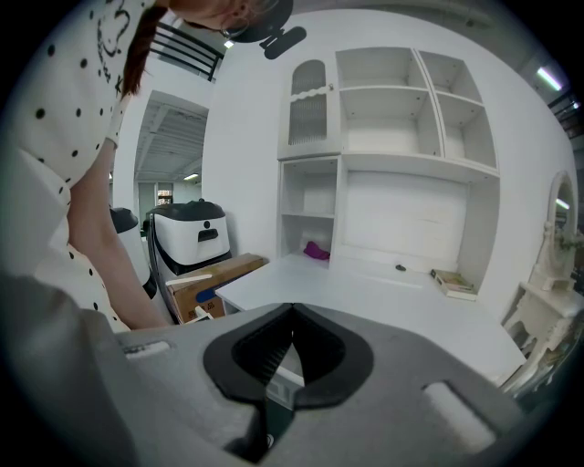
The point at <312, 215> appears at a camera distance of 583 millimetres.
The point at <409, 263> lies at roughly 594 millimetres from the camera.
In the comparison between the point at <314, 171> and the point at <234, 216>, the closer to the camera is the point at <314, 171>.
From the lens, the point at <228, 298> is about 384 millimetres away.
